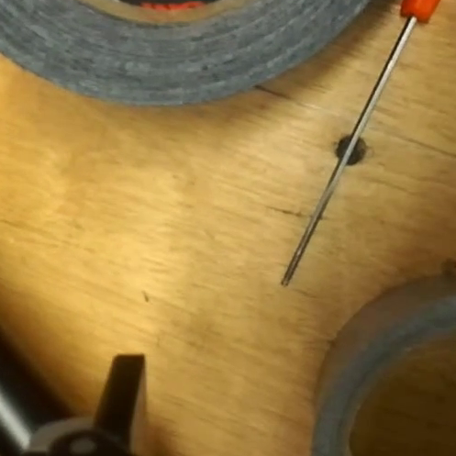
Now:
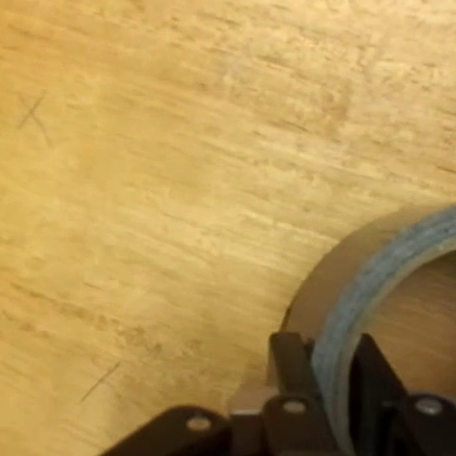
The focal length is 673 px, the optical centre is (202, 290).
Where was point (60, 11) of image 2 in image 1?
out of view
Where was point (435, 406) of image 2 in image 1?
on the gripper
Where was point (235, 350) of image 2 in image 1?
out of view
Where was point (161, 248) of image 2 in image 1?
out of view
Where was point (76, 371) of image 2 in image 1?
out of view
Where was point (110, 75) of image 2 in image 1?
out of view
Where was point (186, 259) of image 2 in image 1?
out of view
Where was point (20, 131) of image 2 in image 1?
out of view
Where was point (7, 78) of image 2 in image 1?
out of view
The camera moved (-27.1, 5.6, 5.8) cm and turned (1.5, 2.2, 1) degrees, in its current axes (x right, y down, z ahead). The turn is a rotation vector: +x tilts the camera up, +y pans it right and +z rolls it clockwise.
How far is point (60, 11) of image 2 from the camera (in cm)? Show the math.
Same point in image 1: out of view, so can't triangulate
Depth ~ 20.6 cm
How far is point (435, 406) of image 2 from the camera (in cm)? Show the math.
Same point in image 1: it moves with the camera, so can't triangulate
Depth ~ 12.8 cm
